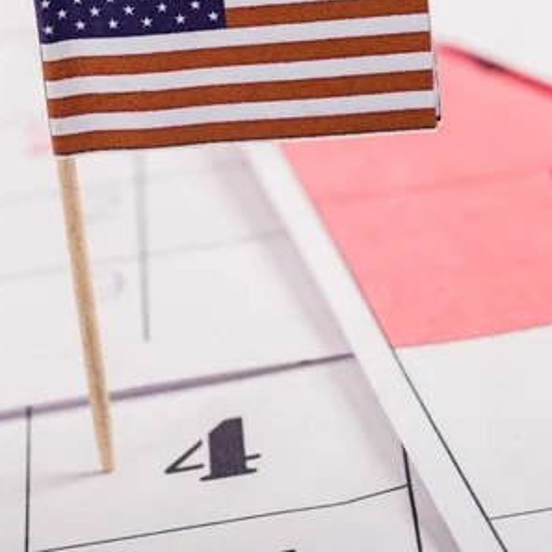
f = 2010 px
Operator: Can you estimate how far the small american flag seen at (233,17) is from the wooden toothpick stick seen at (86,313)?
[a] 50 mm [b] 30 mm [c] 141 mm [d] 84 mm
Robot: b
